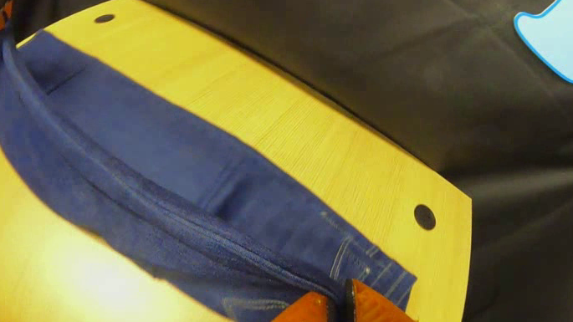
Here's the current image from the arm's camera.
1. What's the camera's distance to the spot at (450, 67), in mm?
The depth is 281mm.
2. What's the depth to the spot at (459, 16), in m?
The camera is 0.220m from the spot at (459, 16).
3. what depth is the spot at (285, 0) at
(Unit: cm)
The spot at (285, 0) sits about 31.6cm away.
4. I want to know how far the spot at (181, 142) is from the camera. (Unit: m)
Maybe 0.312m.
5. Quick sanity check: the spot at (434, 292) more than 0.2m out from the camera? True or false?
true
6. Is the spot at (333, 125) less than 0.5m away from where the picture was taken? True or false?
true
